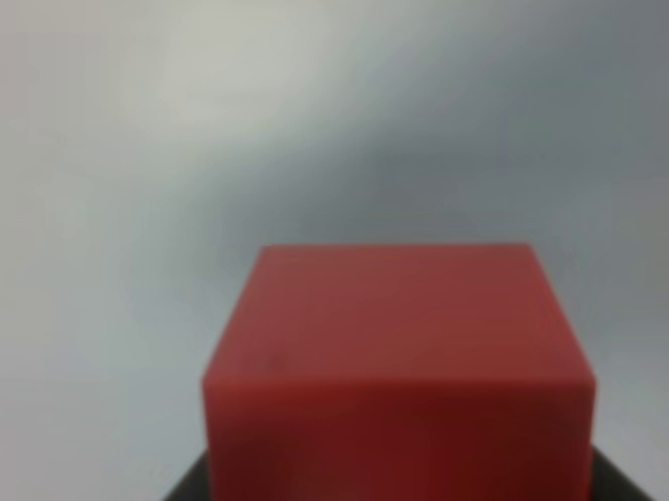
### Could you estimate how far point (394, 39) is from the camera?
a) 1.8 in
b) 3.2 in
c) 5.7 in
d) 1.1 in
c

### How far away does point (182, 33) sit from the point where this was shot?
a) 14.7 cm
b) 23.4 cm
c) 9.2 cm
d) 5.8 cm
a

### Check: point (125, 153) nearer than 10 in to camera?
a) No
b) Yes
b

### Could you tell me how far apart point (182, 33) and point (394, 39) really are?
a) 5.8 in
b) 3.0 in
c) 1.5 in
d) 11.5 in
c

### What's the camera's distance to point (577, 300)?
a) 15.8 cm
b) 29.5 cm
a

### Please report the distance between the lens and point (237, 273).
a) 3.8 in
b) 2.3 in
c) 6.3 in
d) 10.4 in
c

